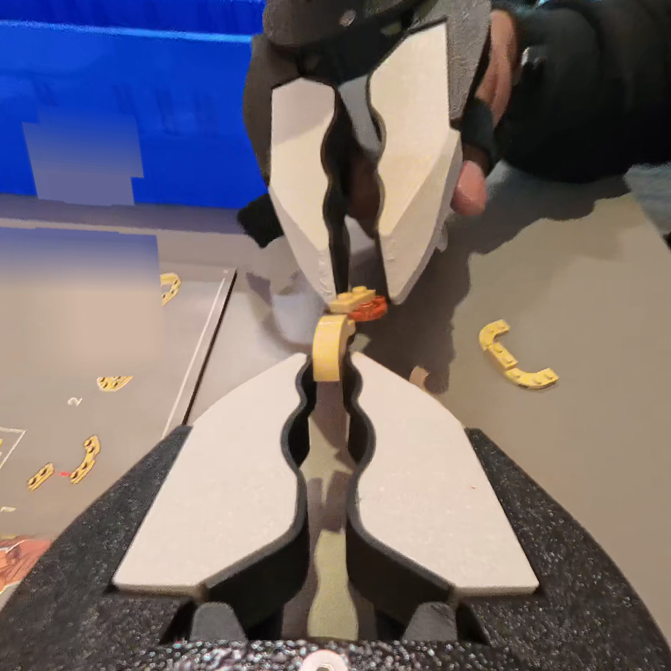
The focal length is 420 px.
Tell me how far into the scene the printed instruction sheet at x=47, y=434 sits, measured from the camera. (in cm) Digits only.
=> 18.3
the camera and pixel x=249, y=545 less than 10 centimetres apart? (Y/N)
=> Y
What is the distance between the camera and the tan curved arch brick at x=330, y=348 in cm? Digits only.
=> 12.0
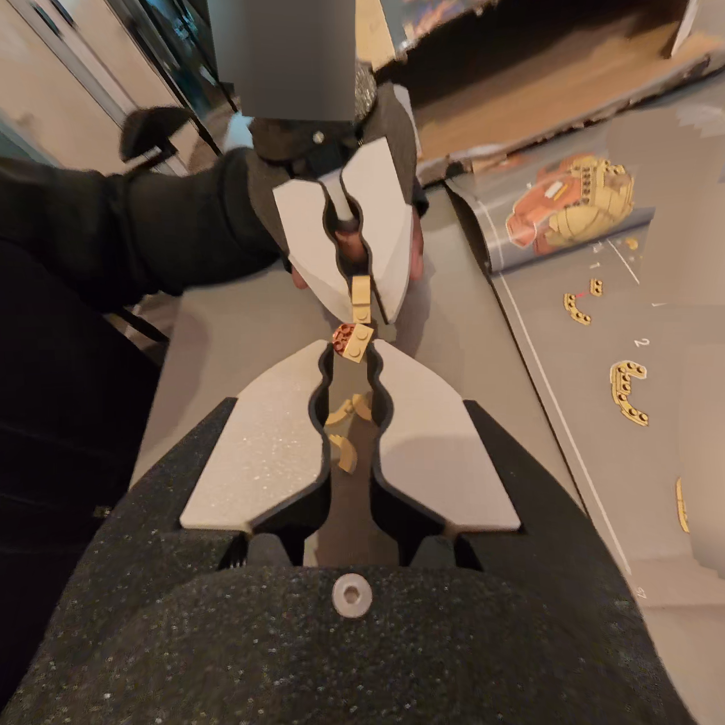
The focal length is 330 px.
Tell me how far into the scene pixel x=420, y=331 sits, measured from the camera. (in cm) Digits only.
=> 23.2
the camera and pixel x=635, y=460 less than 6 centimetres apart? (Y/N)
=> N
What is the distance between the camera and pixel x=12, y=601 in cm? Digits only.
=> 17.8
